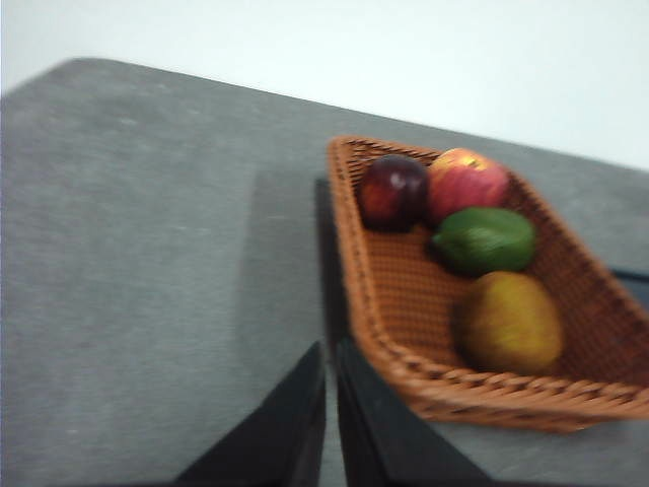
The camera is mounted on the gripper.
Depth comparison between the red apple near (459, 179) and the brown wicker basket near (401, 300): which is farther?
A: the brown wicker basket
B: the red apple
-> B
